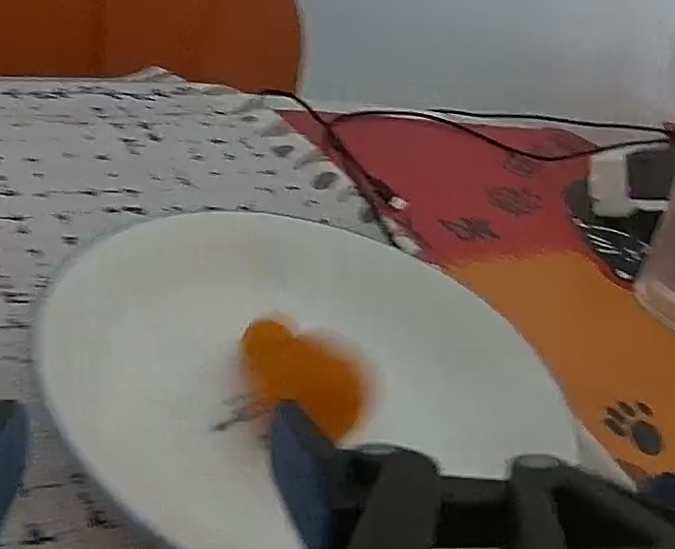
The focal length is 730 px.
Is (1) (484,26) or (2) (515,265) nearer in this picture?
(2) (515,265)

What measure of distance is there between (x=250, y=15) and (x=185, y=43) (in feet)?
0.279

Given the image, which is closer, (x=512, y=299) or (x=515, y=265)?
(x=512, y=299)

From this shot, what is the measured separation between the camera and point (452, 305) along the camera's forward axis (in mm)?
333

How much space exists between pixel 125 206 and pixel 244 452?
0.176m

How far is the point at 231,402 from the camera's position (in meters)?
0.275

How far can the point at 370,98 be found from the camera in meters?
1.196

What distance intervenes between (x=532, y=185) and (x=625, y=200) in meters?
0.088

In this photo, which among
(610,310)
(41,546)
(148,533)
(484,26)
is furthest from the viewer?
(484,26)

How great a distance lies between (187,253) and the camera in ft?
1.012

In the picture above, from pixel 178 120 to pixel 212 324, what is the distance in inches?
9.08

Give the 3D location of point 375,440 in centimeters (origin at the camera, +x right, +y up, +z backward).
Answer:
(1.7, -6.5, -28.6)

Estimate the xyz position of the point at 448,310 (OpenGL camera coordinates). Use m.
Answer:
(0.051, -0.017, -0.332)

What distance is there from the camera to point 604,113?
2.846 feet

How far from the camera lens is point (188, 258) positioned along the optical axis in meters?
0.308

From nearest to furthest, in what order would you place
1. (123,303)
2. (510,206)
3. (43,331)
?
(43,331)
(123,303)
(510,206)

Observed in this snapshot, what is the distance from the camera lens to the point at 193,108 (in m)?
0.516

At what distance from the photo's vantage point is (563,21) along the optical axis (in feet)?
2.919

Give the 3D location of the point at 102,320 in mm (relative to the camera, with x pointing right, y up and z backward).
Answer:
(-86, -17, -258)

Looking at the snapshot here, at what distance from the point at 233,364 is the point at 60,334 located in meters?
0.080

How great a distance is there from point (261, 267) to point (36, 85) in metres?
0.271

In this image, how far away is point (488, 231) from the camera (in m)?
0.523

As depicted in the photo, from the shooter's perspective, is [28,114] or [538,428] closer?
[538,428]
